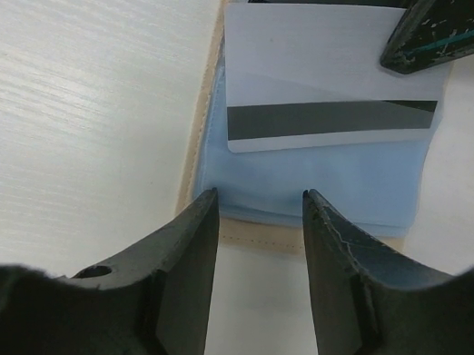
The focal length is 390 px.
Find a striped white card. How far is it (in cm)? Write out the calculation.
Location: (312, 93)
Edge pixels: (336, 5), (339, 143)
Apparent size = sqrt((339 - 336)**2 + (143 - 5)**2) = 138 px
True size ~ 5.2 cm
Distance from the camera = focal length * true size / apparent size = 390 * 5.2 / 138 = 14.7 cm
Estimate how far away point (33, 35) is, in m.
0.13
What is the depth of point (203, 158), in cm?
14.8
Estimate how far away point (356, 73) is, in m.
0.15
